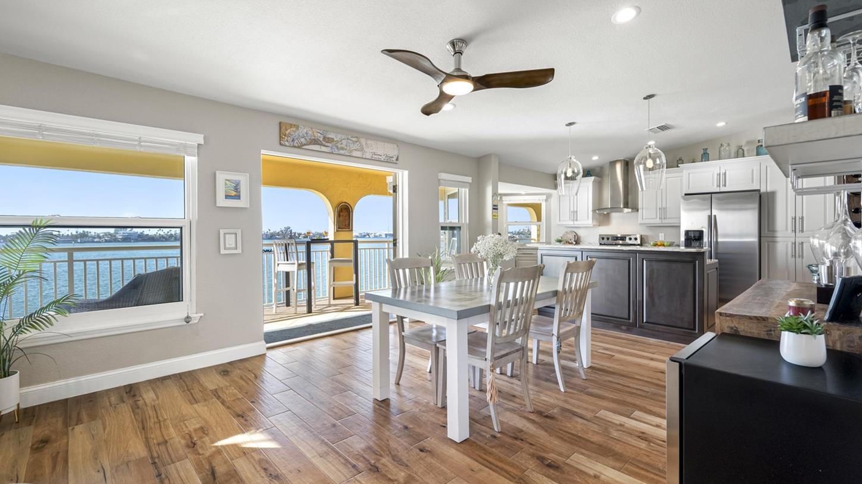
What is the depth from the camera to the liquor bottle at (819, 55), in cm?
71.9
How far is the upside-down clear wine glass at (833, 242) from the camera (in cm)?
122.8
